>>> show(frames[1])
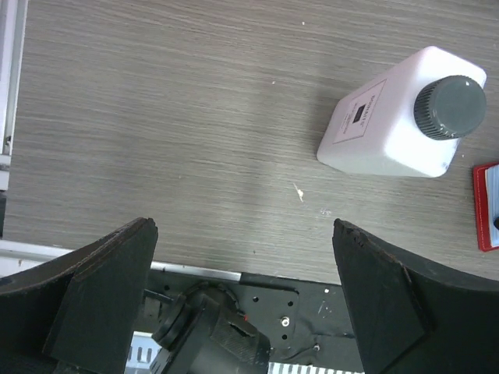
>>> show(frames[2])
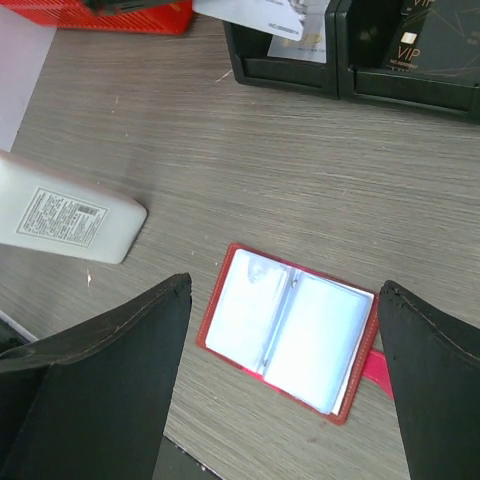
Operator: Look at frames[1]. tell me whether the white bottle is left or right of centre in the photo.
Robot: right
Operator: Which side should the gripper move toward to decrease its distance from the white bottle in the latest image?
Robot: left
